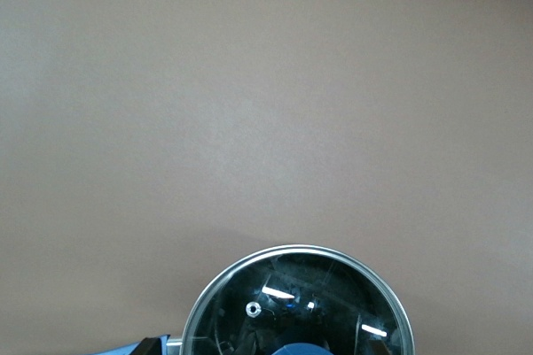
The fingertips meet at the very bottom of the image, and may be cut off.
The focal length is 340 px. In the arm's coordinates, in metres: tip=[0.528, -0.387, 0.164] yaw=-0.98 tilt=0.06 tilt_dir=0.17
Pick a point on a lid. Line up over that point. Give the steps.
Lid: at (293, 294)
Going straight down, the gripper lands at: (270, 294)
Error right in the picture ≈ 0.017 m
Error up in the picture ≈ -0.001 m
Picture right, in the arm's axes = (cos(yaw), sin(yaw)) = (cos(-0.98), sin(-0.98)) = (0.557, -0.830)
Picture up, in the arm's axes = (-sin(yaw), cos(yaw)) = (0.830, 0.557)
Move = error right × picture right + error up × picture up = 0.017 × (0.557, -0.830) + (-0.001) × (0.830, 0.557) = (0.009, -0.015) m
Target = tip + move = (0.528, -0.387) + (0.009, -0.015) = (0.537, -0.402) m
Length of the move = √(0.009² + (-0.015)²) = 0.017 m
Already lined up (within 0.02 m)? 0.017 < 0.02, so yes
